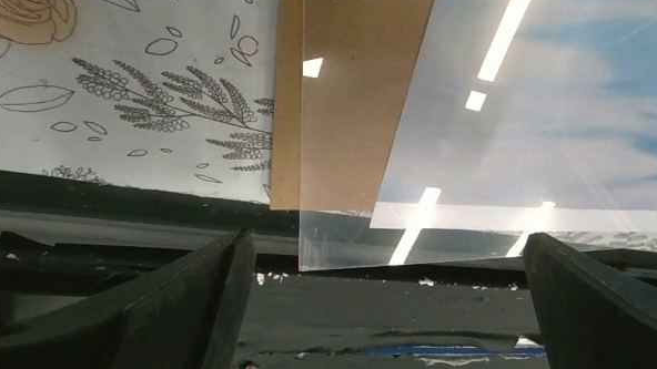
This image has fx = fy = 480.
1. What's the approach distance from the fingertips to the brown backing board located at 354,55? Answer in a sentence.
Only counting the approach direction, the brown backing board located at 354,55 is forward of the fingertip plane by 3.5 cm.
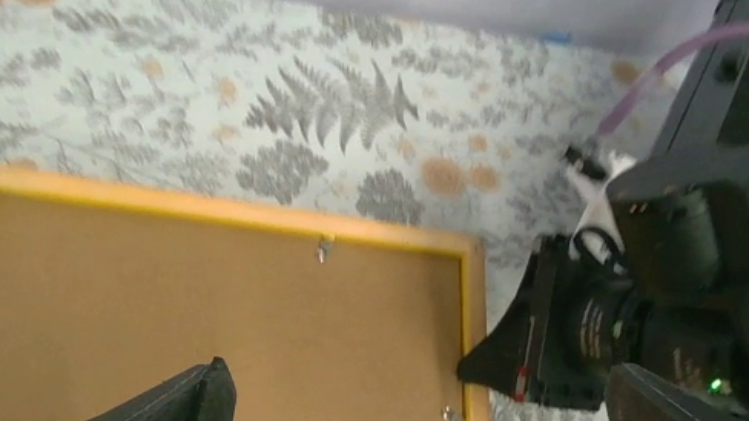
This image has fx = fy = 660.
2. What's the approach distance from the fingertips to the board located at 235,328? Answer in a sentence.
Only counting the approach direction, the board located at 235,328 is forward of the fingertip plane by 17.1 cm.
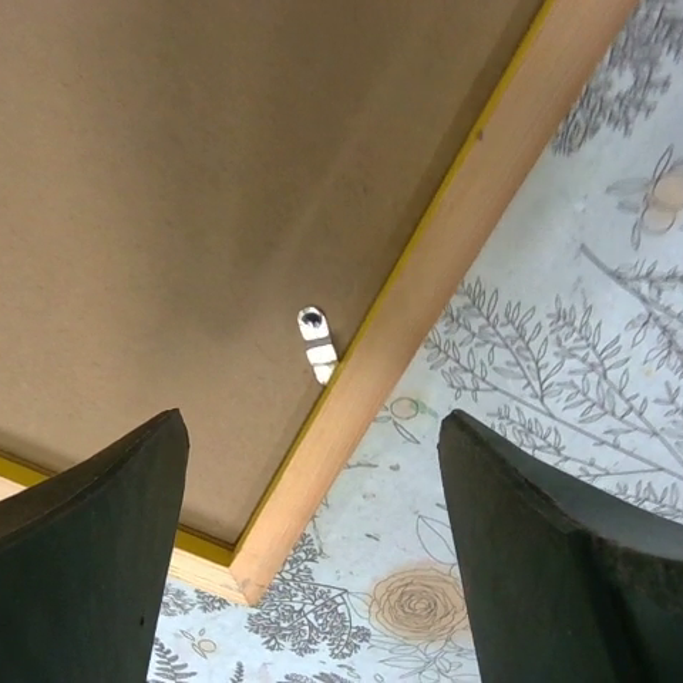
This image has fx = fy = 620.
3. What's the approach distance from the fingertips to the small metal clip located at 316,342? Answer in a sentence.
Only counting the approach direction, the small metal clip located at 316,342 is forward of the fingertip plane by 3.1 cm.
